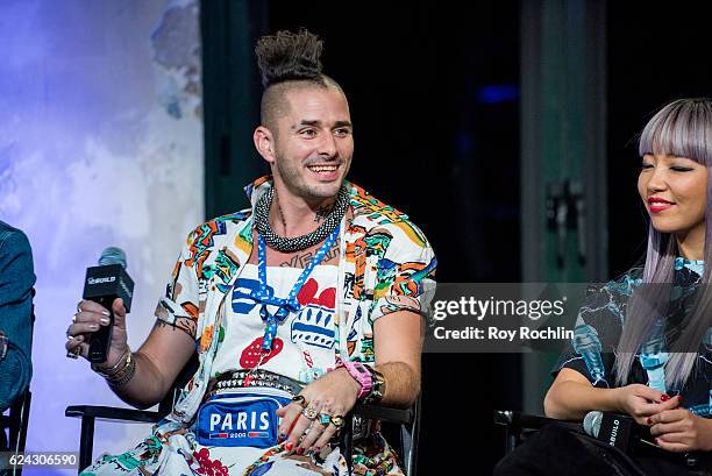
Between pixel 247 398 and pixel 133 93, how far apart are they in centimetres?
335

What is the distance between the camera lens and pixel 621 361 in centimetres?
633

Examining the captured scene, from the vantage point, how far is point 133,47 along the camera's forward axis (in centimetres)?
973

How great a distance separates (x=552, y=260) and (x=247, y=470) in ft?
14.6

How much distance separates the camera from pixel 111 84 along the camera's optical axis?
9.68m

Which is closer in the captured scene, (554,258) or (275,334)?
(275,334)

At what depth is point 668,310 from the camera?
20.9 feet

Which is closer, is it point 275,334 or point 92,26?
point 275,334

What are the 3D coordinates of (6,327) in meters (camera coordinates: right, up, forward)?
(-1.02, -0.26, 6.70)

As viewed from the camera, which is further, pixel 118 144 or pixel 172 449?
pixel 118 144

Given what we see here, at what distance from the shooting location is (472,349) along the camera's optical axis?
1029 cm

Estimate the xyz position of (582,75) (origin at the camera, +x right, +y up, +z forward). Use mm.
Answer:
(1028, 740, 10398)

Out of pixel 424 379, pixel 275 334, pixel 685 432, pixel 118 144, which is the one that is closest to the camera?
pixel 685 432

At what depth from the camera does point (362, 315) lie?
6719 mm

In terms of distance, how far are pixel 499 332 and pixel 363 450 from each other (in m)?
3.39

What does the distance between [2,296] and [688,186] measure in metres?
2.04

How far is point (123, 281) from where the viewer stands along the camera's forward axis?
6160 millimetres

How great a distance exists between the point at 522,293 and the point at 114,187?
2.04 metres

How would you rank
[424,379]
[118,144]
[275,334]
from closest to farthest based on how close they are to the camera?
[275,334]
[118,144]
[424,379]

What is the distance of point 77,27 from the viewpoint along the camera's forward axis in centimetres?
962

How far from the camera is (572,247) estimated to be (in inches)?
410

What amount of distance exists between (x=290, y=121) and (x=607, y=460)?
2054mm

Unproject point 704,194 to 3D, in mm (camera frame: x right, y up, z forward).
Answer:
(944, 117, 6207)
